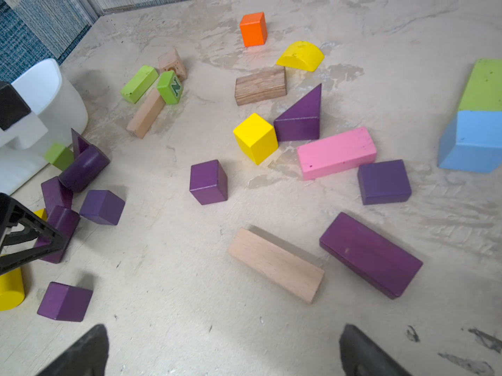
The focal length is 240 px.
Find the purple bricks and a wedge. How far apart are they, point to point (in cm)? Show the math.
Purple bricks: pixel (208, 182), depth: about 22.3 cm
Wedge: pixel (300, 117), depth: about 22.0 cm
Gap across the image: about 10.2 cm
Depth gap = 22.3 - 22.0 = 0.3 cm
Distance = sqrt(gap across the image^2 + depth gap^2) = sqrt(10.2^2 + 0.3^2) = 10.2 cm
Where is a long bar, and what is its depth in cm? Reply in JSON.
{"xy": [369, 254], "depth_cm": 16.9}
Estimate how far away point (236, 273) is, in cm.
21.0
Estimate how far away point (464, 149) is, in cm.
16.6
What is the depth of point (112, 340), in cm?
22.2
